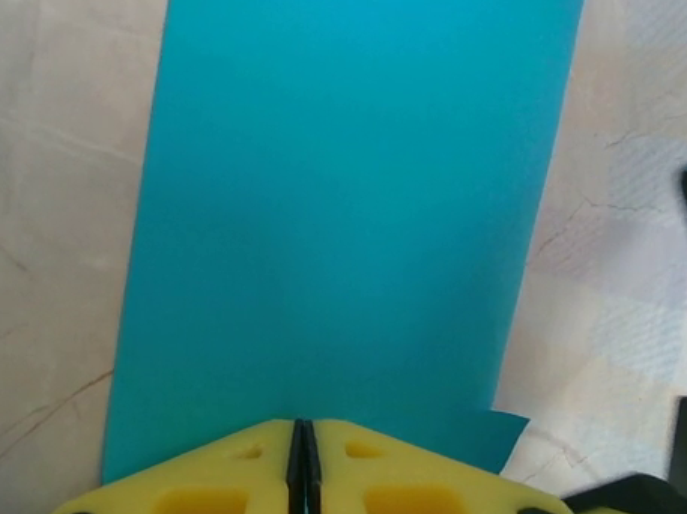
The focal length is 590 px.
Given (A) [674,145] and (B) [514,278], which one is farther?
(A) [674,145]

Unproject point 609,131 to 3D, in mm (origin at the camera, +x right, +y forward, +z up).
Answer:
(74, 167, 35)

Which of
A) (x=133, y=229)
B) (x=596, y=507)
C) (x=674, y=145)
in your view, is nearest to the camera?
(x=133, y=229)

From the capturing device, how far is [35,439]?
0.209 ft

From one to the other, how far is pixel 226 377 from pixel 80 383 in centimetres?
2.2

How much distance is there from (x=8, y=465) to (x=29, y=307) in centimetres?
1.8

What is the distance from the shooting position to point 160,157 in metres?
0.067

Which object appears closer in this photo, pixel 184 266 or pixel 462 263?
pixel 184 266

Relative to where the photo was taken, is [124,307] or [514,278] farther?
[514,278]

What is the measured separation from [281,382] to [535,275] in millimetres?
85

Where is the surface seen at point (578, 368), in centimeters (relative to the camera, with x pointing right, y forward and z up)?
(7.3, 19.3, -3.5)

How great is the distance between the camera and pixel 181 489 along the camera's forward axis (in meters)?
0.070

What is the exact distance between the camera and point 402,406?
4.69 inches

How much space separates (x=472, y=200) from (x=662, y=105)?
0.114m

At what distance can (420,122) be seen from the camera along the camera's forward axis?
4.07 inches

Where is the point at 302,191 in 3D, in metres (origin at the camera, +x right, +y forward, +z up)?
(-0.006, 0.087, 0.010)

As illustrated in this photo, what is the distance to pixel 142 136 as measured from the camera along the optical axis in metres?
0.064

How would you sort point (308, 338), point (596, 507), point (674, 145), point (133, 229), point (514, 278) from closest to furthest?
point (133, 229), point (308, 338), point (596, 507), point (514, 278), point (674, 145)

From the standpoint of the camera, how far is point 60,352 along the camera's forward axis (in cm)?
6.3

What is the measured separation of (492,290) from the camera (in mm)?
136

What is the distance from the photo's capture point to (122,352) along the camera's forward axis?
7.0 cm

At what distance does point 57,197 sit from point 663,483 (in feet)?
0.386

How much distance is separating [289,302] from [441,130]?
0.044m
